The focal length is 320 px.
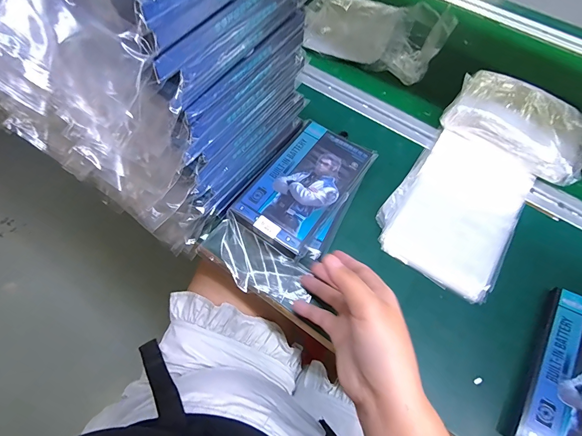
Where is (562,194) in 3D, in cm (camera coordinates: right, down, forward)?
(36.1, -3.1, 42.7)

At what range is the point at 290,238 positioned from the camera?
35.0cm

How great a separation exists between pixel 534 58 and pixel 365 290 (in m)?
0.589

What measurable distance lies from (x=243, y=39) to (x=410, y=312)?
0.311 m

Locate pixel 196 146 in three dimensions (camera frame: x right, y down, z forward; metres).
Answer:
(-0.082, -0.063, 0.281)

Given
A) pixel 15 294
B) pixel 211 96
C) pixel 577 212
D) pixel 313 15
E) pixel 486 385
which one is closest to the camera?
pixel 211 96

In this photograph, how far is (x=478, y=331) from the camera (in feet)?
1.136

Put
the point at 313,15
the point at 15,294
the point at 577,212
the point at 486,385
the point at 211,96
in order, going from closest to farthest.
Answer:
the point at 211,96
the point at 486,385
the point at 577,212
the point at 313,15
the point at 15,294

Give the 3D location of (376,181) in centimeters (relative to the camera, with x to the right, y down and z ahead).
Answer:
(11.1, -4.7, 41.7)

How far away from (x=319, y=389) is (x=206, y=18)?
45.4 centimetres

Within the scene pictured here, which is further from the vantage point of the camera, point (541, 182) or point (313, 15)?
point (313, 15)

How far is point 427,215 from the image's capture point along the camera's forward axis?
39.2 cm

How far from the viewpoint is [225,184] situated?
1.172 feet

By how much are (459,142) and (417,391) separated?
13.36 inches

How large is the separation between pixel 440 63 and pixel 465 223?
0.304 m

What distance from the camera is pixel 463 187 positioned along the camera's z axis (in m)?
0.408

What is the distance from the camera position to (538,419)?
28.9 cm

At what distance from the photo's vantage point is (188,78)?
23.0cm

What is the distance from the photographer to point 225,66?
0.851 ft

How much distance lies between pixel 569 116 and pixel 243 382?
0.542 meters

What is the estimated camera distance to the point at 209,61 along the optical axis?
0.241 m

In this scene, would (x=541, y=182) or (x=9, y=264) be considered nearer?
(x=541, y=182)
